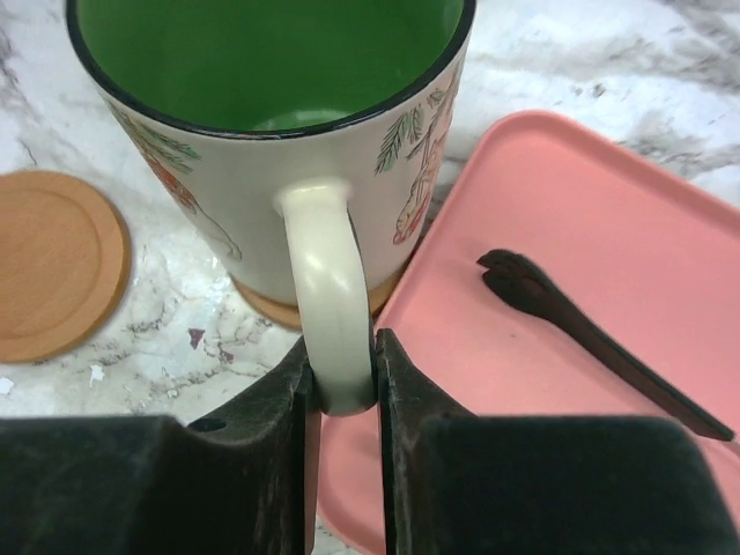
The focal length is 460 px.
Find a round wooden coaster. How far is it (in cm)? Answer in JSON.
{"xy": [65, 245], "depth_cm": 20.7}
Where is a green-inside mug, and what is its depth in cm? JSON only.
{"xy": [304, 184], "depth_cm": 10.4}
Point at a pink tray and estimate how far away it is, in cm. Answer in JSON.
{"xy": [641, 248], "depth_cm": 22.5}
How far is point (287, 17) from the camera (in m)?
0.146
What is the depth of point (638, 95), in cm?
24.7
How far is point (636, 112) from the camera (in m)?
0.244
